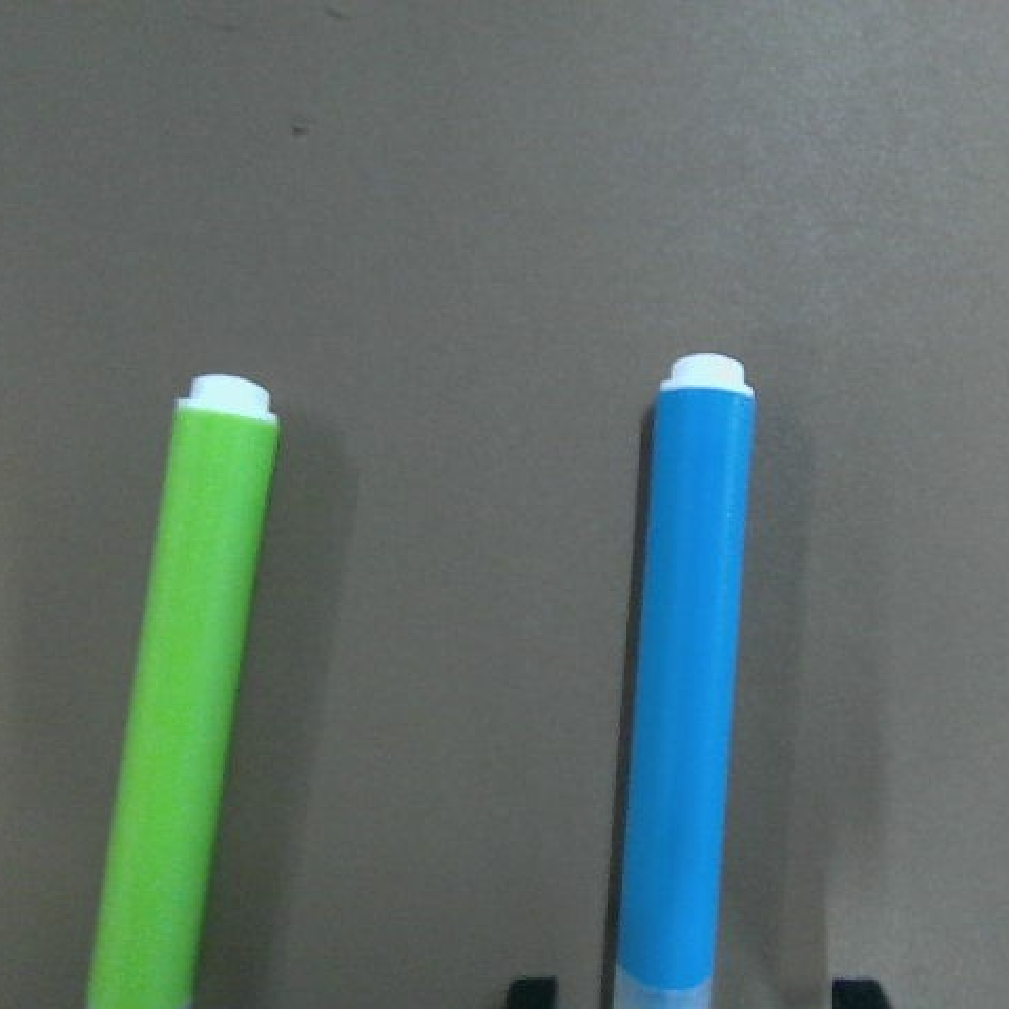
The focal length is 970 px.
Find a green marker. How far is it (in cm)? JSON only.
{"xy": [186, 692], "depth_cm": 14.6}
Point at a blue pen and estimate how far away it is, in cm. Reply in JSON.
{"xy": [684, 692], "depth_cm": 15.0}
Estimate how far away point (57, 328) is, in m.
0.161
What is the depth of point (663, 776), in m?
0.150
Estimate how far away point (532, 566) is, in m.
0.162
